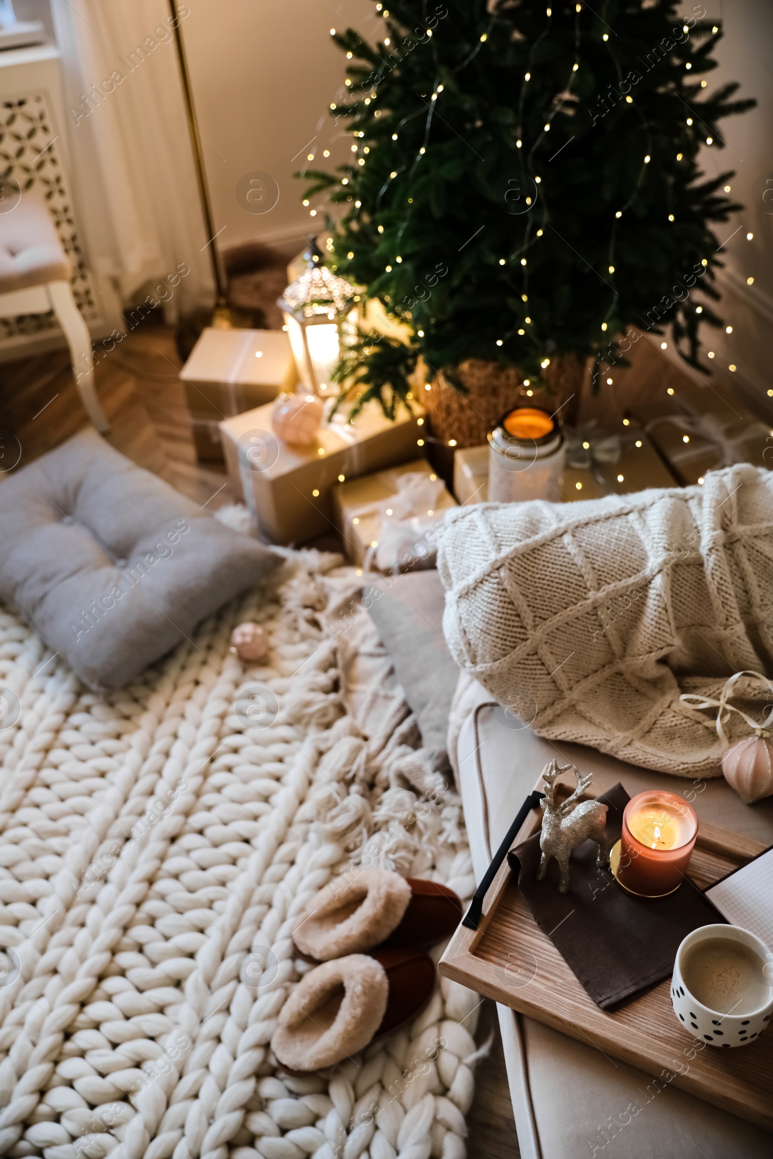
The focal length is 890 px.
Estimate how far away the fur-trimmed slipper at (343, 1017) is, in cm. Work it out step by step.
Edges: (272, 1051), (428, 955)
Actual size across the view: about 23.7 cm
Apparent size = sqrt((428 - 272)^2 + (1051 - 955)^2) = 183 px
Depth = focal length * actual size / apparent size = 890 * 23.7 / 183 = 115.3 cm
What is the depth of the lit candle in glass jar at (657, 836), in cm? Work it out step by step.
Edges: (656, 790), (656, 895)
Actual size across the view: about 11.2 cm
Apparent size = 895 - 790 = 105 px
Depth = focal length * actual size / apparent size = 890 * 11.2 / 105 = 94.9 cm
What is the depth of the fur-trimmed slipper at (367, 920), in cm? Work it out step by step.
Edges: (292, 933), (461, 905)
Actual size across the view: about 23.8 cm
Apparent size = sqrt((461 - 292)^2 + (933 - 905)^2) = 171 px
Depth = focal length * actual size / apparent size = 890 * 23.8 / 171 = 123.9 cm
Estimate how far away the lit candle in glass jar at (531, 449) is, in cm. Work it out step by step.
Edges: (526, 407), (526, 500)
Actual size across the view: about 16.3 cm
Apparent size = 500 - 407 = 93 px
Depth = focal length * actual size / apparent size = 890 * 16.3 / 93 = 156.0 cm
